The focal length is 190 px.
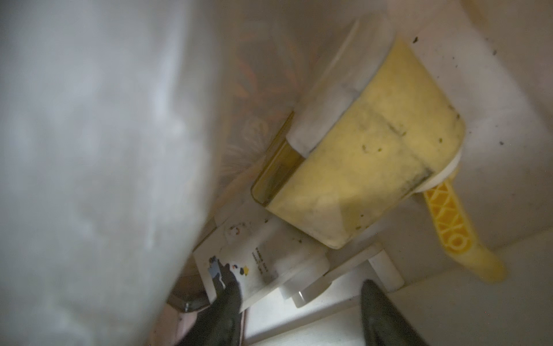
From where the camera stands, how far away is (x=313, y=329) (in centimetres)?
13.1

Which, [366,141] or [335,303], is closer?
[366,141]

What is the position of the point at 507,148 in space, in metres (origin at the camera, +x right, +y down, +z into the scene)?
(0.114, -0.012, 0.096)

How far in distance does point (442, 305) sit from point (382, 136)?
3.47 inches

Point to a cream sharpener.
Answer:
(269, 261)

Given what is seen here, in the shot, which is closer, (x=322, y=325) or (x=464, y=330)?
(x=464, y=330)

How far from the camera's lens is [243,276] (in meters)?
0.130

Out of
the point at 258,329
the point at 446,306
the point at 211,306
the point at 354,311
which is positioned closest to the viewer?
the point at 211,306

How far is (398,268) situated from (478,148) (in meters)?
0.074

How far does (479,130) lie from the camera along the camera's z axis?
0.103 meters

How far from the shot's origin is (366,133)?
8.1cm

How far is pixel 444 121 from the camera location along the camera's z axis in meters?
0.082

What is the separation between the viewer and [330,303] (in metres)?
0.128

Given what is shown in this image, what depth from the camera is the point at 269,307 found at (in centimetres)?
15.1

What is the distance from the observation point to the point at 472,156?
0.338 ft

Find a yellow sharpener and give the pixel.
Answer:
(368, 168)

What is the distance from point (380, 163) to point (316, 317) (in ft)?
0.349

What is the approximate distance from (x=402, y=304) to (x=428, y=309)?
1.2 centimetres

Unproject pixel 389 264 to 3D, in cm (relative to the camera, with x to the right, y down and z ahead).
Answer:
(6.5, 4.9, 11.4)
